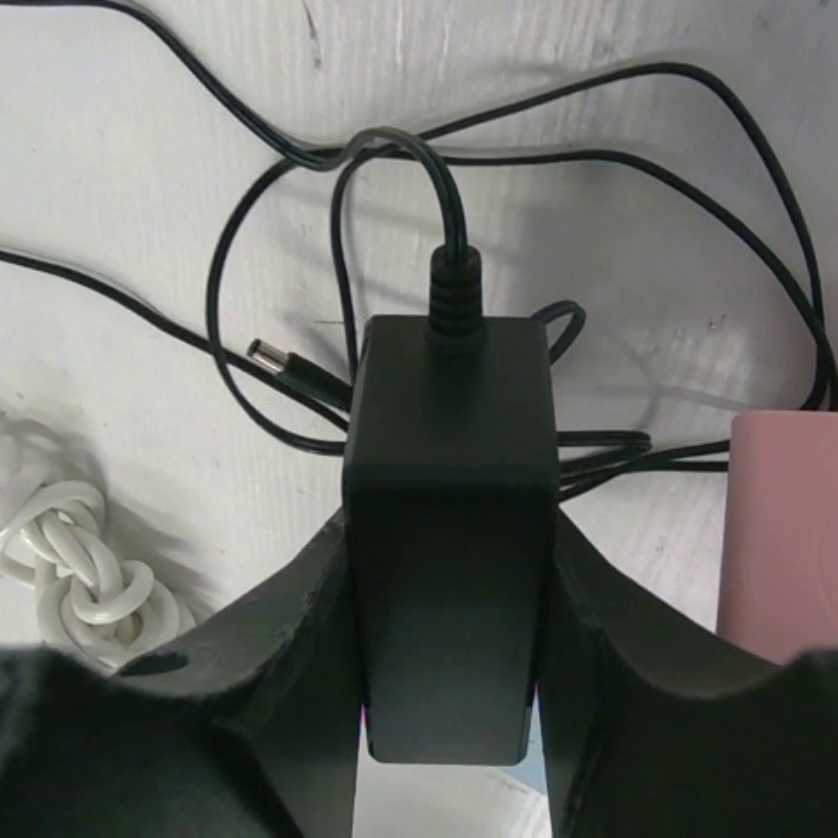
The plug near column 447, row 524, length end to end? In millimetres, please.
99 millimetres

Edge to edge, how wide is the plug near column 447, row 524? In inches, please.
1.2 inches

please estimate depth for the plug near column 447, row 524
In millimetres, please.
112 millimetres

